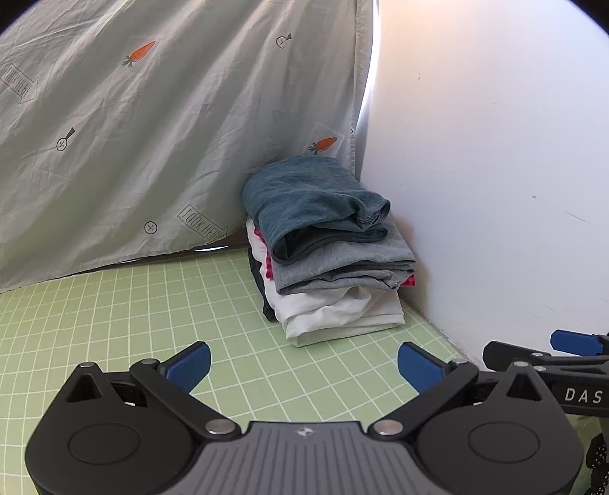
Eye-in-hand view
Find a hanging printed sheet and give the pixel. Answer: (152,133)
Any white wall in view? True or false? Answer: True.
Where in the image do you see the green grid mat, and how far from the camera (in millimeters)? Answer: (152,324), 400 millimeters
